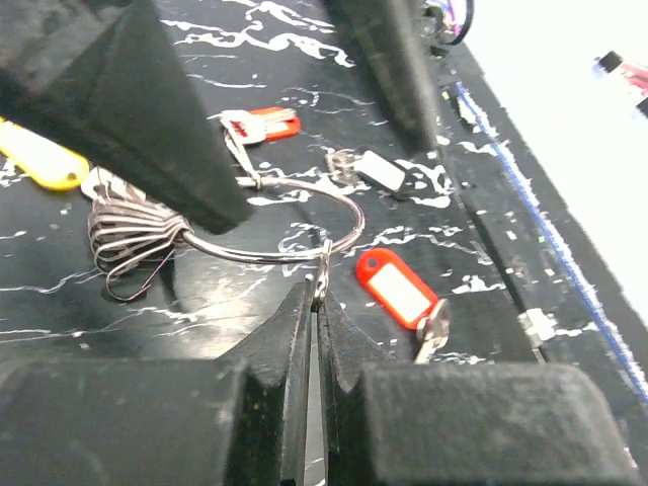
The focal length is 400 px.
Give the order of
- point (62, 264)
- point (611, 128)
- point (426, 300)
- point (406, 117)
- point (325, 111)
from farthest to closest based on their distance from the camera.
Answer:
point (611, 128)
point (325, 111)
point (426, 300)
point (62, 264)
point (406, 117)

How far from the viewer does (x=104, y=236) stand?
164 mm

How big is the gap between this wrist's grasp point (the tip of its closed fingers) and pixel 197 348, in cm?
5.1

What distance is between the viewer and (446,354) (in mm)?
208

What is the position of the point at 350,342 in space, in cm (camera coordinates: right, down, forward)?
(0.8, 2.2, 9.1)

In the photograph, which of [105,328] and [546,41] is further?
[546,41]

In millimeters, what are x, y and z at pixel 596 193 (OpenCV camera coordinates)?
(282, -52, 395)

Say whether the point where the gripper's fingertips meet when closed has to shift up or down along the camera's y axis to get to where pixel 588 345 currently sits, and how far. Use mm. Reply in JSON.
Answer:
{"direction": "down", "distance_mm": 49}

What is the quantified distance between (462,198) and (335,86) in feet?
0.415

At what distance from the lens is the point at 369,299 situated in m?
0.206

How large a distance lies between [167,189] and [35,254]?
0.306 feet

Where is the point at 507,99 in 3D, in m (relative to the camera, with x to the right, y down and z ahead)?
(0.205, -0.156, 0.422)

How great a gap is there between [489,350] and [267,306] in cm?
13.0

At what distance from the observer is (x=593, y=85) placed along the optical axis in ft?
1.951

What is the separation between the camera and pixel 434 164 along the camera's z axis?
298mm

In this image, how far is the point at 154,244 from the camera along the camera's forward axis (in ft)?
0.563

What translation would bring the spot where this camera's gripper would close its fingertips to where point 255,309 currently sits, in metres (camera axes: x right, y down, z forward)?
(-0.025, 0.009, 0.028)

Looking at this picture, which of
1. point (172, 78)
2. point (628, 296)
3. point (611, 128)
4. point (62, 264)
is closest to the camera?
point (172, 78)

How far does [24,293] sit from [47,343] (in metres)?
0.021

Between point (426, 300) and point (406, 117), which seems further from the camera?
point (426, 300)

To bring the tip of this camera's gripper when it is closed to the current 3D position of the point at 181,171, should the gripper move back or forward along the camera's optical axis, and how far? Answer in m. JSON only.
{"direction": "back", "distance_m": 0.051}

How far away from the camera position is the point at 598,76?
0.629m

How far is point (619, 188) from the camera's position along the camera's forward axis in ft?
1.408

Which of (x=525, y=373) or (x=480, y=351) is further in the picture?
(x=480, y=351)

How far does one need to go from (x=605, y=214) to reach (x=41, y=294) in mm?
450

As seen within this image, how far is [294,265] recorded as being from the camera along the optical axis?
197 mm
